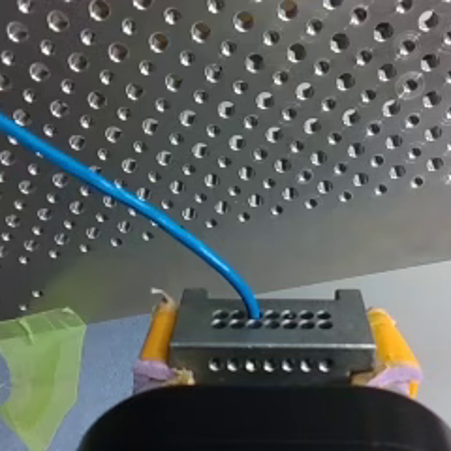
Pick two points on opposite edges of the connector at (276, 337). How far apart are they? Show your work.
Physical size ≈ 4.1 cm
Edges: (171, 337), (373, 337)
Apparent size = 373 - 171 = 202 px
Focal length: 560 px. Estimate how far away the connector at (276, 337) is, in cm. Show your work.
Depth = focal length × physical size / apparent size = 560 × 4.1 / 202 = 11.4 cm
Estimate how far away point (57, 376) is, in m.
0.396
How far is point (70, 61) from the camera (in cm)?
26.6
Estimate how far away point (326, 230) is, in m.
0.340
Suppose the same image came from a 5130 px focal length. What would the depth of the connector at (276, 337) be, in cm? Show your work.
Depth = focal length × physical size / apparent size = 5130 × 4.1 / 202 = 104.1 cm
